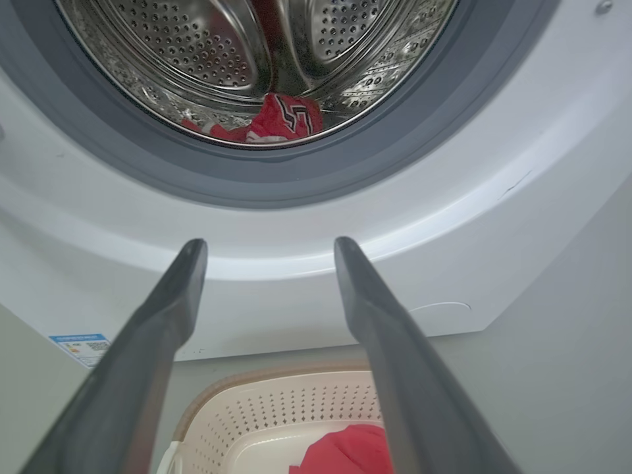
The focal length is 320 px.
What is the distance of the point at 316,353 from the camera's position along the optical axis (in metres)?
0.510

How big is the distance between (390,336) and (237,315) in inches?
13.30

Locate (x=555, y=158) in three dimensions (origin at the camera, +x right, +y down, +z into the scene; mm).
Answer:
(187, -62, 271)

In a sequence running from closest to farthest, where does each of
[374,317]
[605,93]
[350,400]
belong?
[374,317] → [605,93] → [350,400]

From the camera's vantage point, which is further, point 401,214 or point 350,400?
point 350,400

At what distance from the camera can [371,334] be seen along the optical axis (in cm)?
7.9

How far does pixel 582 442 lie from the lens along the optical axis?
464mm

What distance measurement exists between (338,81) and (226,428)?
0.574 meters

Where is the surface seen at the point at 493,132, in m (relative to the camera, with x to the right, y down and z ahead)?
(0.138, -0.082, 0.269)

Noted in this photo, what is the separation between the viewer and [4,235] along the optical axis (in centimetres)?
23.6

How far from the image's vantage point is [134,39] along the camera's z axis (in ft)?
1.596

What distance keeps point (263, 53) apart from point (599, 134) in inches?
18.84

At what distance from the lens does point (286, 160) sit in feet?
0.998

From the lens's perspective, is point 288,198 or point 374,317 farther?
point 288,198

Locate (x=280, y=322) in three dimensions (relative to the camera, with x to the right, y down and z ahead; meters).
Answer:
(-0.046, 0.110, 0.416)

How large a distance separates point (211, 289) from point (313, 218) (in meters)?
0.133

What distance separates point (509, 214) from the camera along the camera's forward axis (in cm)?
31.5

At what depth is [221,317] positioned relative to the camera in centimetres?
38.5

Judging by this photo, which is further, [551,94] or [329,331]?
[329,331]

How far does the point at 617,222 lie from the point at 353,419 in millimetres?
722

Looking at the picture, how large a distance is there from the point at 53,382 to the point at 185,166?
46.3cm

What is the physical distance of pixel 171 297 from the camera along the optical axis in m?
0.084

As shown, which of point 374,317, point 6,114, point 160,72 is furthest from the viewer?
point 160,72
